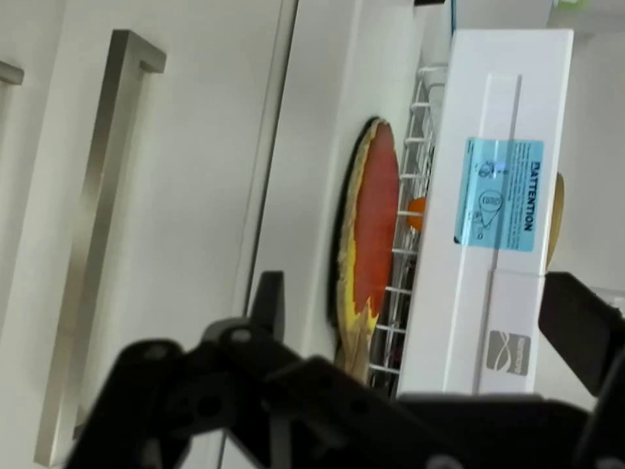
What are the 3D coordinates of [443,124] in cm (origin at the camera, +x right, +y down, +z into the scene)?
(11.7, -9.9, 42.8)

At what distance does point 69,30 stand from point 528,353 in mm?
422

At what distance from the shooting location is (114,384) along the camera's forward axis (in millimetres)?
97

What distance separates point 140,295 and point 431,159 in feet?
0.919

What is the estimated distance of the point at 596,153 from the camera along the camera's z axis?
793 mm

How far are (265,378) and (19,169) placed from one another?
357mm

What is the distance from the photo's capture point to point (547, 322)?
0.154m

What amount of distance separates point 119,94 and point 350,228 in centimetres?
14.6

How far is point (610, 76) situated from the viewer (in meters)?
0.799

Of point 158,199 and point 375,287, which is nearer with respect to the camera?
point 158,199

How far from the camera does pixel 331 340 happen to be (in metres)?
0.298

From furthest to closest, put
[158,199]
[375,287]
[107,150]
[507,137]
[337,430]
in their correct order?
1. [507,137]
2. [375,287]
3. [158,199]
4. [107,150]
5. [337,430]

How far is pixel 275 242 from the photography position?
270mm

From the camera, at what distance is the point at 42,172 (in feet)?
1.135

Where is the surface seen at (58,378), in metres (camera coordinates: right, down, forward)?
(-0.144, 0.082, 0.274)

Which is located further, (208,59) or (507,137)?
(507,137)

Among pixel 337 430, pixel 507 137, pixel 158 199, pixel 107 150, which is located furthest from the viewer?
pixel 507 137

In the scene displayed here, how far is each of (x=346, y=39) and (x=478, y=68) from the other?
0.212m

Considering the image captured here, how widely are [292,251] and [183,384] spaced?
0.526 ft

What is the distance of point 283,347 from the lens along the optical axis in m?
0.112

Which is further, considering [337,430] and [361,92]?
[361,92]

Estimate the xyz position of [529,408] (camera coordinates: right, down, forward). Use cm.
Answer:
(4.2, 3.4, 9.2)

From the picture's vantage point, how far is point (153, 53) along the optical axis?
0.953 ft
